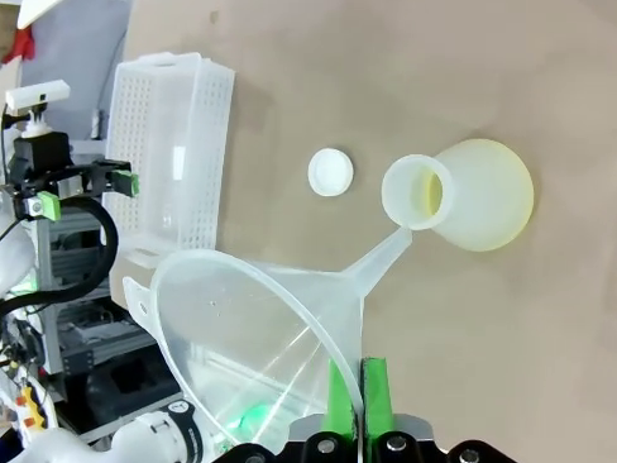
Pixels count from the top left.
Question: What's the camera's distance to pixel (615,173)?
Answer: Roughly 1.1 feet

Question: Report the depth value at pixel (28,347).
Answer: Roughly 5.3 feet

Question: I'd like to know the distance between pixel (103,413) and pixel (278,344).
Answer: Roughly 7.4 feet

